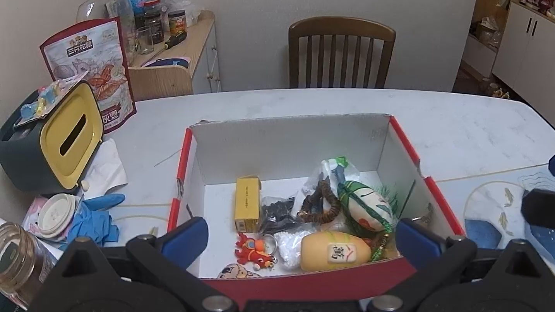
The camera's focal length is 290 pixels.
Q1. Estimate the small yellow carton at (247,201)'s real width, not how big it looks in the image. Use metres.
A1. 0.030 m

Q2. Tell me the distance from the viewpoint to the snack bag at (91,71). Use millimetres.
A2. 379 mm

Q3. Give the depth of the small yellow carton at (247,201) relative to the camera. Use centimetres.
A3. 32.4 cm

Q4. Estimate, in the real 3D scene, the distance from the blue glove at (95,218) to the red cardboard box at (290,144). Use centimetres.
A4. 27.2 cm

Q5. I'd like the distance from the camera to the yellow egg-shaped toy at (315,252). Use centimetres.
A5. 25.1 cm

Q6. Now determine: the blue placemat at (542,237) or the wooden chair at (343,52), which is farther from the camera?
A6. the wooden chair

